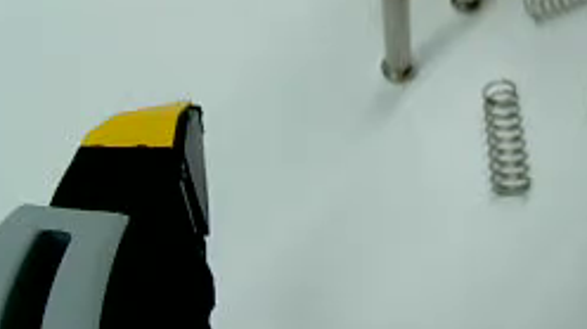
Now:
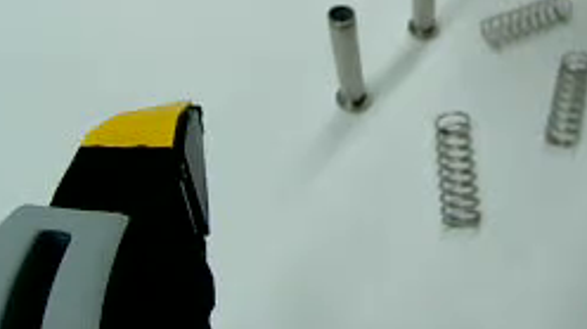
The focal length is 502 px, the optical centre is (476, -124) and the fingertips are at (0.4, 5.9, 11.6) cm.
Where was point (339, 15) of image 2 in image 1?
out of view
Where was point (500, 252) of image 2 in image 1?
[543, 223]
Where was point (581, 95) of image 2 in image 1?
out of view
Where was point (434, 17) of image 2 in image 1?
out of view
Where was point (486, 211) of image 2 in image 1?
[535, 179]
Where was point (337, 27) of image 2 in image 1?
out of view
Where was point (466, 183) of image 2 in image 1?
[516, 151]
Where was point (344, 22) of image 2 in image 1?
out of view
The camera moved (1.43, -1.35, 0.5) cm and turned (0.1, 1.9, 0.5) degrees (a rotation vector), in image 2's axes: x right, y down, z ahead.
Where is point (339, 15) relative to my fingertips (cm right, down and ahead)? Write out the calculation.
Same point in image 1: out of view, so can't triangulate
Depth by eye ≈ 19.5 cm
Right of the camera ≈ -5.6 cm
Down from the camera ≈ 5.7 cm
Offset = (right, down, depth) − fingertips = (-5.6, 5.7, 19.5) − (0.4, 5.9, 11.6) = (-6.0, -0.2, 7.9) cm
Between the fingers? no
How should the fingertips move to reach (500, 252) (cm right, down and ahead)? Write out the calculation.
Same point in image 1: (543, 223)
Lens distortion: too large to triangulate
Depth by eye ≈ 15.7 cm
Right of the camera ≈ 0.9 cm
Down from the camera ≈ 14.8 cm
Offset = (right, down, depth) − fingertips = (0.9, 14.8, 15.7) − (0.4, 5.9, 11.6) = (0.5, 8.9, 4.1) cm
Between the fingers? no
